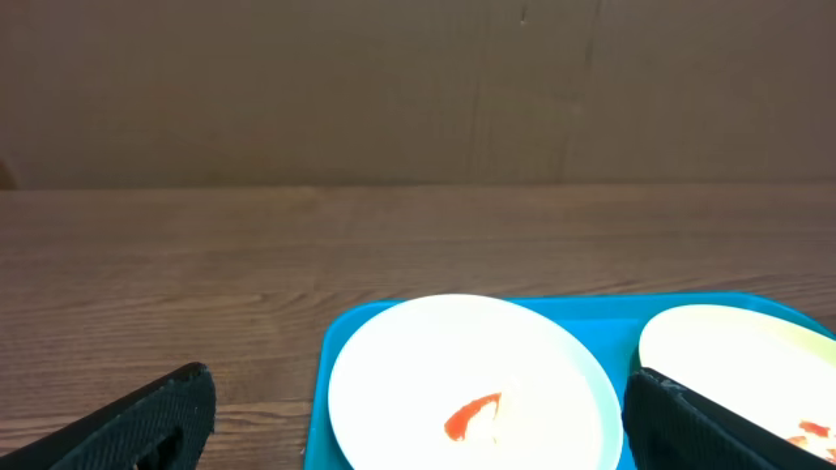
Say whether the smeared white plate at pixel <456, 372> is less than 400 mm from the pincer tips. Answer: Yes
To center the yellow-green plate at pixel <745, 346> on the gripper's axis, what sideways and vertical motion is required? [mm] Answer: right by 263 / down by 157
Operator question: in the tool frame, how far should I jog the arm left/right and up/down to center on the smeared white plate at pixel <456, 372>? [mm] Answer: right by 27 / down by 153
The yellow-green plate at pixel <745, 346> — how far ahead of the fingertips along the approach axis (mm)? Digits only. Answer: 195
